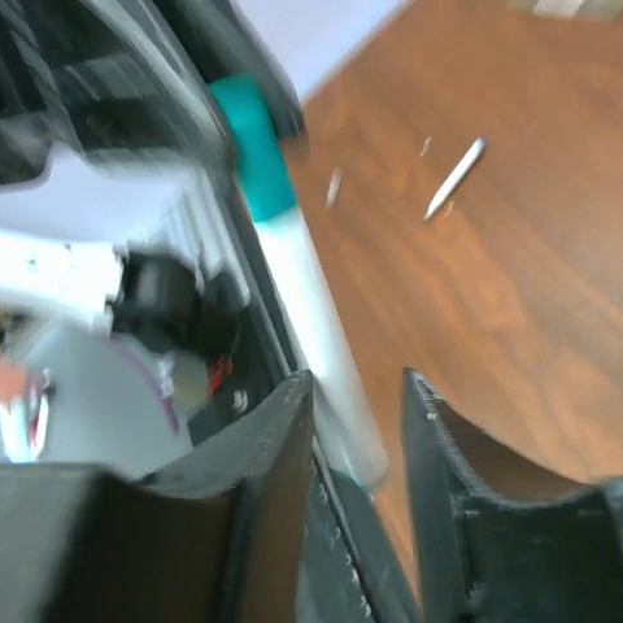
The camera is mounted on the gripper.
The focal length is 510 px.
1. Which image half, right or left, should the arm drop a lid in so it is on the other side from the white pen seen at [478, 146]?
left
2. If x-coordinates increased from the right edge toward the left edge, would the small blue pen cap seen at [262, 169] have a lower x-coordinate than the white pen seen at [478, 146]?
no
